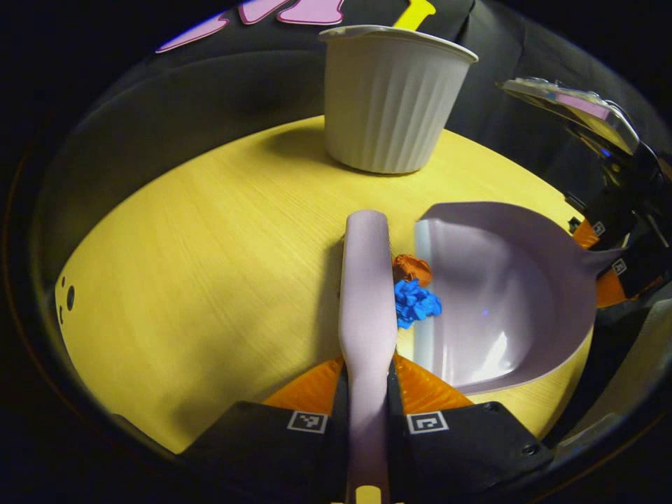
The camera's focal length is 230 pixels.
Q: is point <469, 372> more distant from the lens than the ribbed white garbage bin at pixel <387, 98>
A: No.
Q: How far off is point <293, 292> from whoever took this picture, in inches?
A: 7.2in.
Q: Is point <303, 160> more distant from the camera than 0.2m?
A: Yes.
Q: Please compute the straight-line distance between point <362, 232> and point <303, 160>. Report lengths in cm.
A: 20.8cm.
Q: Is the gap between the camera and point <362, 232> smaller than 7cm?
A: No.
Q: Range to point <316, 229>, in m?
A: 0.223m.
